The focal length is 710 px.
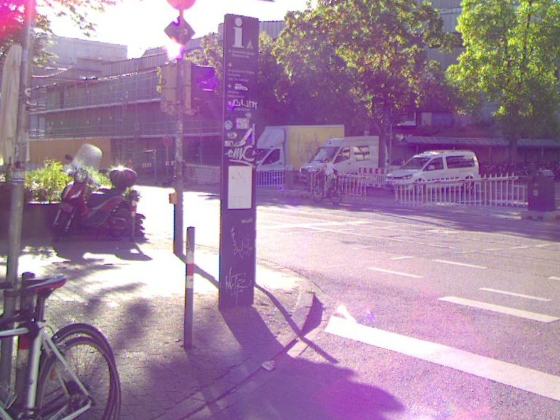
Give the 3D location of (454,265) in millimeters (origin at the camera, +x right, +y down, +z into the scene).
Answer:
(2503, 753, 10354)

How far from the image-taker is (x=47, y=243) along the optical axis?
11.2 meters

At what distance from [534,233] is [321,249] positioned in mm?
5107

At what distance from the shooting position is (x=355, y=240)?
1328cm

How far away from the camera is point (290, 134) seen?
41591 mm

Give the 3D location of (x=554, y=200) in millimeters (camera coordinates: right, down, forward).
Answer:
(9609, -355, 25164)

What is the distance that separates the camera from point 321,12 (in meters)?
32.7

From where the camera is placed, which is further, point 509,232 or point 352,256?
point 509,232

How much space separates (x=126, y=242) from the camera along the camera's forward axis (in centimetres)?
1207

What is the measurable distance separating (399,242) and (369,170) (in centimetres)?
2235

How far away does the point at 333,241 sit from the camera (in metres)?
13.3

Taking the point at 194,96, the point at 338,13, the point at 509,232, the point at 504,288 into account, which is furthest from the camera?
the point at 338,13

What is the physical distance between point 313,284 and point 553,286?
9.53 ft

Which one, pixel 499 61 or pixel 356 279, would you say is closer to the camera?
pixel 356 279

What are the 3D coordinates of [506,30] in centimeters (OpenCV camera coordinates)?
(1418, -1084, 4421)

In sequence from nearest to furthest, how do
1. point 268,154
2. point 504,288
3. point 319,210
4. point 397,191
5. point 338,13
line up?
point 504,288
point 319,210
point 397,191
point 338,13
point 268,154

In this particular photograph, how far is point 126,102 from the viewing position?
6228 centimetres

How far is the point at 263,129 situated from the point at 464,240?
2959cm

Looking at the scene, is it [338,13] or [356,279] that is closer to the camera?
[356,279]

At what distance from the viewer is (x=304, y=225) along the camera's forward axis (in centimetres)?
1594

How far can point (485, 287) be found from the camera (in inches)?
340

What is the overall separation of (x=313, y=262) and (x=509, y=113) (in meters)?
36.5

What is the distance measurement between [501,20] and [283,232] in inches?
1360
